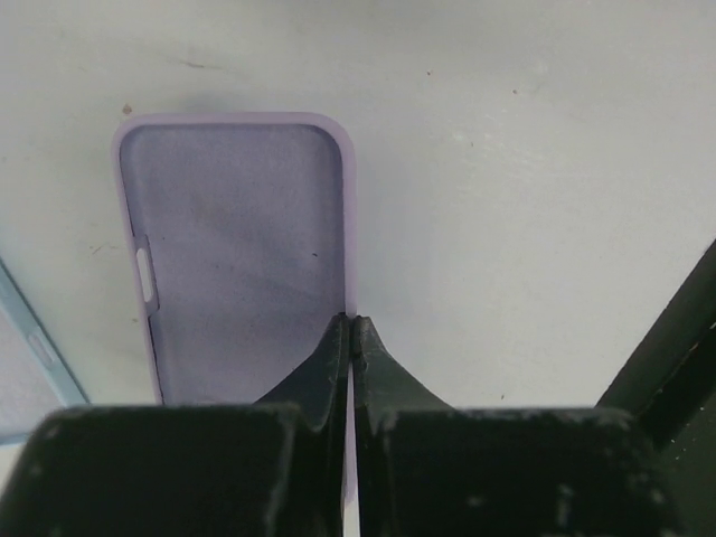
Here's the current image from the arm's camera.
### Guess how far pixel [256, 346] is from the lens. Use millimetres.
172 mm from the camera.

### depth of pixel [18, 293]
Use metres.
Somewhere near 0.224 m.

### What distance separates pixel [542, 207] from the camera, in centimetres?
17.9 cm, roughly.

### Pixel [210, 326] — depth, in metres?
Looks like 0.171 m.

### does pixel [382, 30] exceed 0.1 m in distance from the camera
Yep

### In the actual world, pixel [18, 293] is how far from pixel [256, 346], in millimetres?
approx 147 mm

